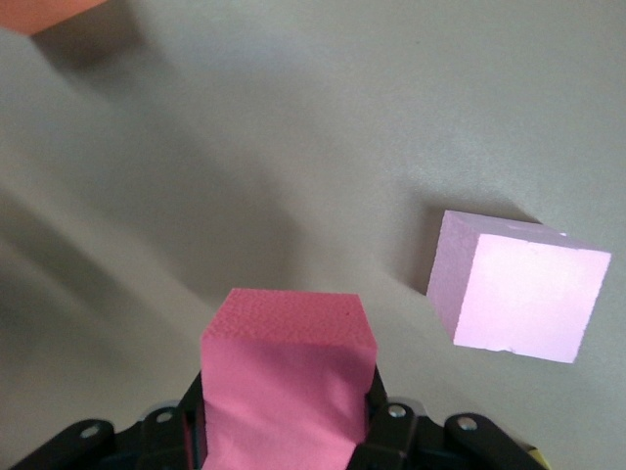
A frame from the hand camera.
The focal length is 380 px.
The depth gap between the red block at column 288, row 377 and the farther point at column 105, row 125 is 108 millimeters.
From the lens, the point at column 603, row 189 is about 221 millimeters away.
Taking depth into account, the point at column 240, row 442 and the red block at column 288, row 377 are 30 millimeters apart.
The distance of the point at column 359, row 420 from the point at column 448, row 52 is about 193 millimeters.
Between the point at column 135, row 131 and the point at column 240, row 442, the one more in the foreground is the point at column 240, row 442.
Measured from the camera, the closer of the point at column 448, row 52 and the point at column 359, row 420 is the point at column 359, row 420.
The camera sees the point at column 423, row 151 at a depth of 223 millimeters.
